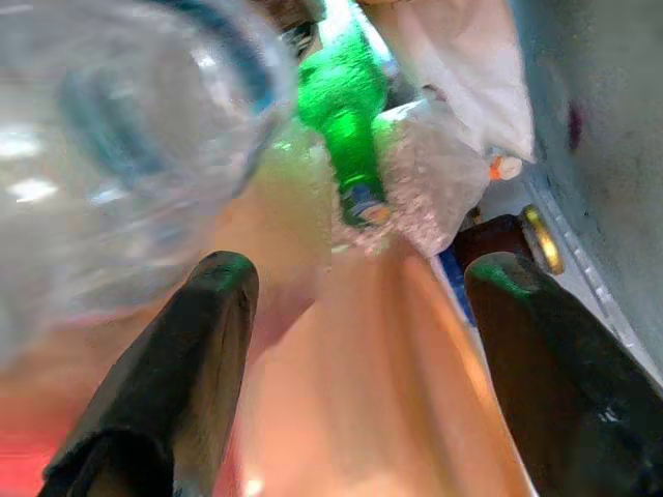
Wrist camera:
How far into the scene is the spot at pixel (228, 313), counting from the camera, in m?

0.075 metres

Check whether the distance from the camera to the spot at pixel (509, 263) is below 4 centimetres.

no

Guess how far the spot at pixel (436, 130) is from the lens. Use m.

0.334 metres

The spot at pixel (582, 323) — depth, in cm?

6.7 centimetres

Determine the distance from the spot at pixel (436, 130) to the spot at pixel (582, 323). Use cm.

29.0 centimetres

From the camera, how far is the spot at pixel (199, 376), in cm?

6.2 centimetres

